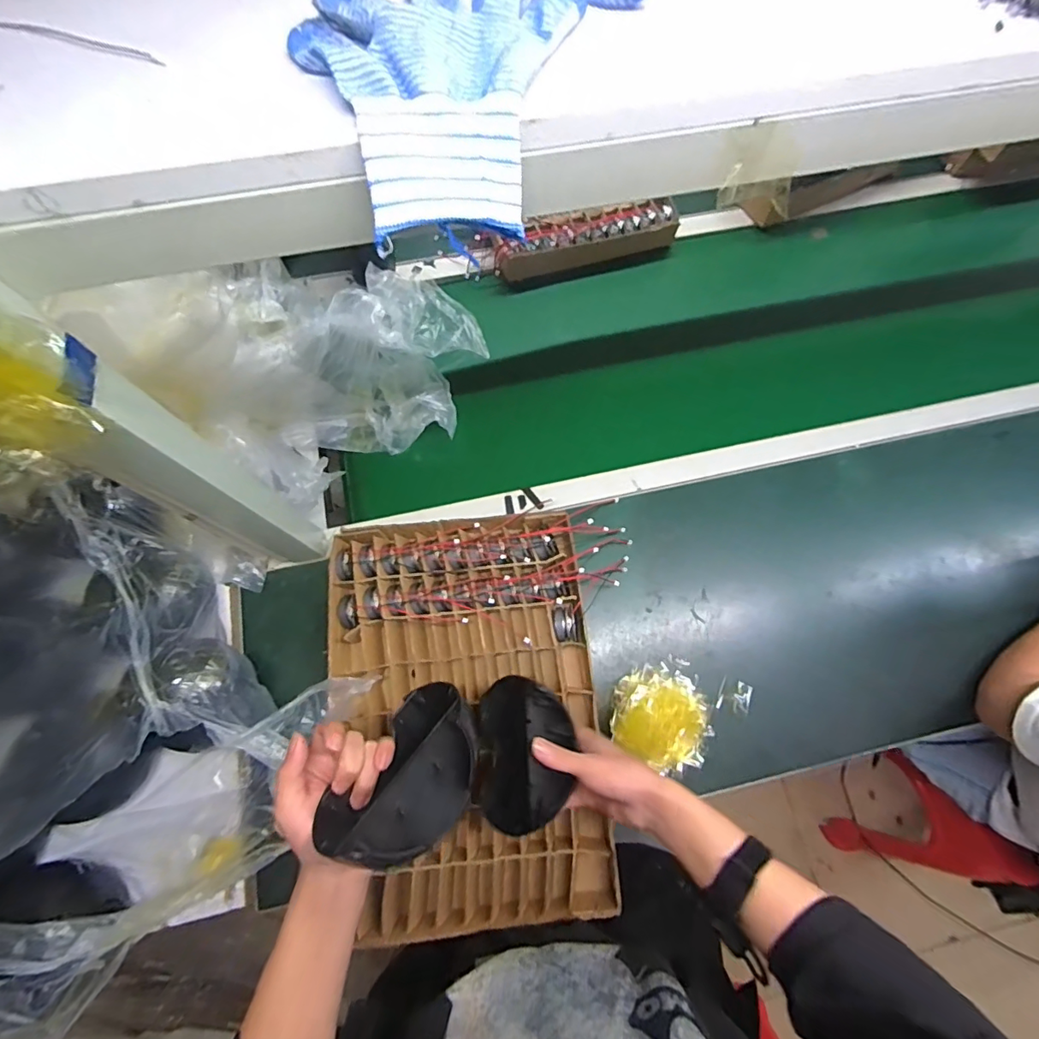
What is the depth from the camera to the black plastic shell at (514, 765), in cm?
46.7
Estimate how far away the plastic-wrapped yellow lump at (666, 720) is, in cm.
59.2
